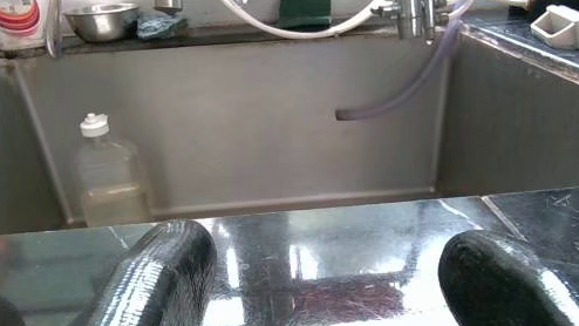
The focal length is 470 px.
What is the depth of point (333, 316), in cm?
13.7
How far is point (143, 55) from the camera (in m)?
0.548
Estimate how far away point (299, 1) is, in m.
0.565
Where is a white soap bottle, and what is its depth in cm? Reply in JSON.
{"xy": [113, 181], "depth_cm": 54.1}
